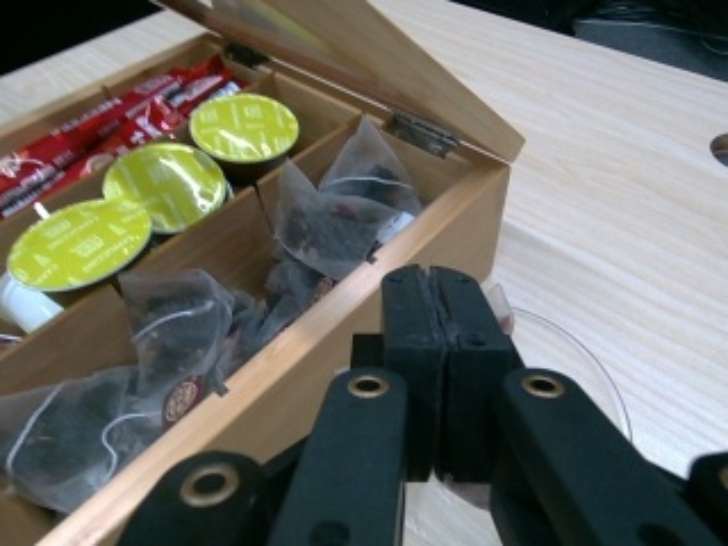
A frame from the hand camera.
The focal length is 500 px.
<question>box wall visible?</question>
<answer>Yes.</answer>
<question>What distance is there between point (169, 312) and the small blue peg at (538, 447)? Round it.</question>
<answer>Not in this picture.</answer>
